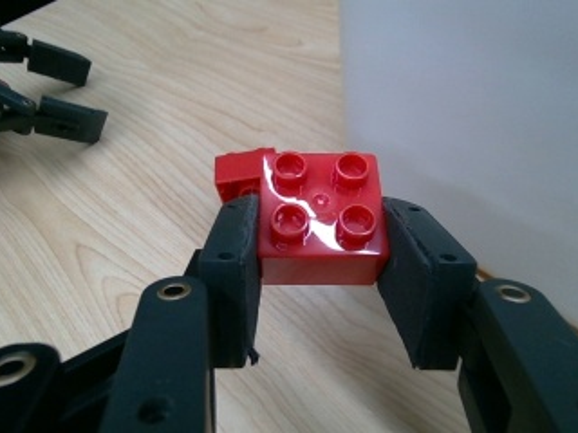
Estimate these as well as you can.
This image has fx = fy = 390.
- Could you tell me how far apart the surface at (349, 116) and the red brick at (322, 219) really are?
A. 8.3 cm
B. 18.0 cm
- A
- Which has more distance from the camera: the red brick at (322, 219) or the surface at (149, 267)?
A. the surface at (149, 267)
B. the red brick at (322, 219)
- A
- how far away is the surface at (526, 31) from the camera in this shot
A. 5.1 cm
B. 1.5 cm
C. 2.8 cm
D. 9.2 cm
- D
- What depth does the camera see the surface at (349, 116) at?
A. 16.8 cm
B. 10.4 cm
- A
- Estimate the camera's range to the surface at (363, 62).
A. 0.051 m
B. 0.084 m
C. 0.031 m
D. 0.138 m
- D
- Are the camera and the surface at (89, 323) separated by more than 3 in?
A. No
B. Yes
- B
